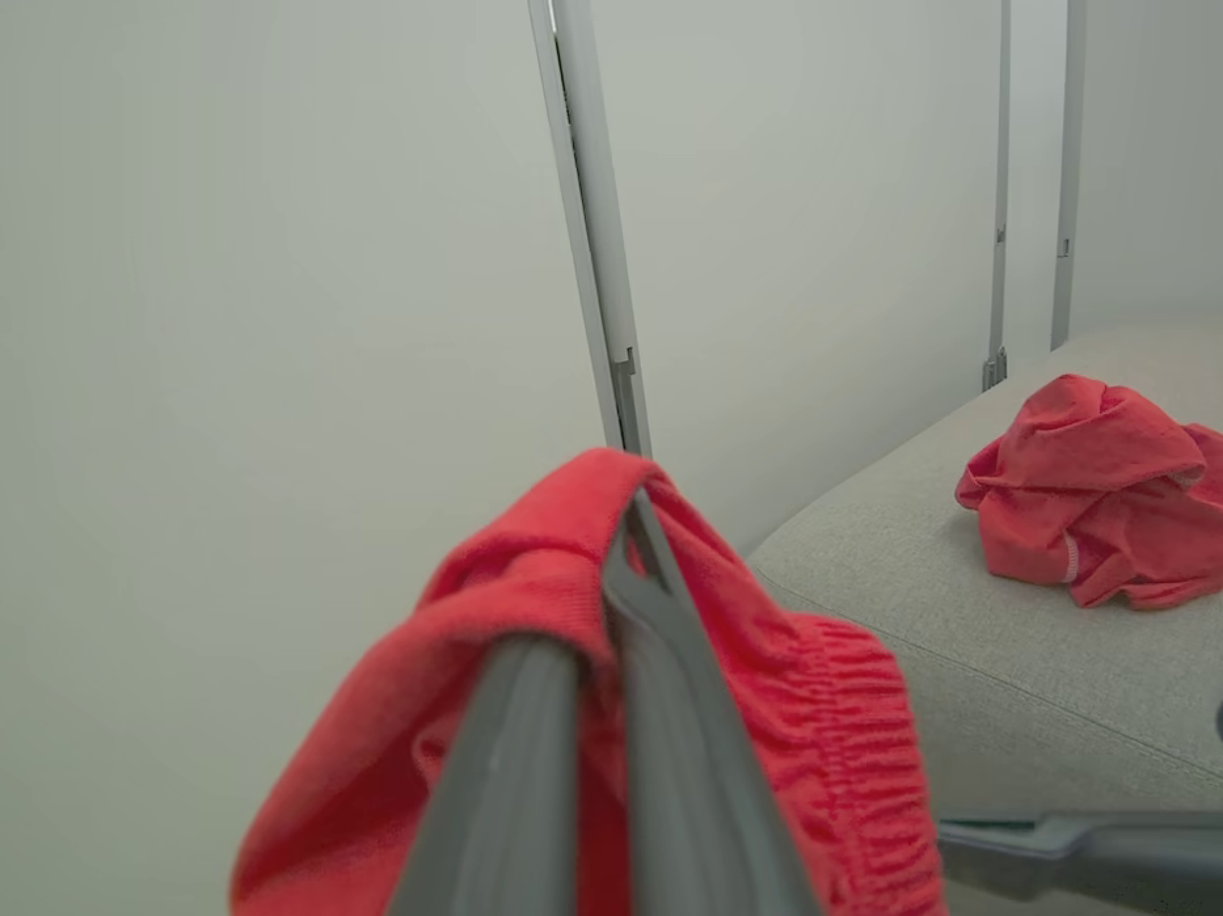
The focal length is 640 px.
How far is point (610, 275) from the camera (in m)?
0.757
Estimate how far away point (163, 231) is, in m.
0.463
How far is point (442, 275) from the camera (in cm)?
61.4
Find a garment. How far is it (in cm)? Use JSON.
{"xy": [815, 683], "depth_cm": 10.2}
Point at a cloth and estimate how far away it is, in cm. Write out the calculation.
Pixel: (1106, 493)
Edge pixels: (1072, 598), (1147, 399)
Apparent size = √((1147 − 1072)² + (598 − 399)²) = 213 px
Real size ≈ 14.5 cm
Distance = focal length × real size / apparent size = 640 × 14.5 / 213 = 43.6 cm
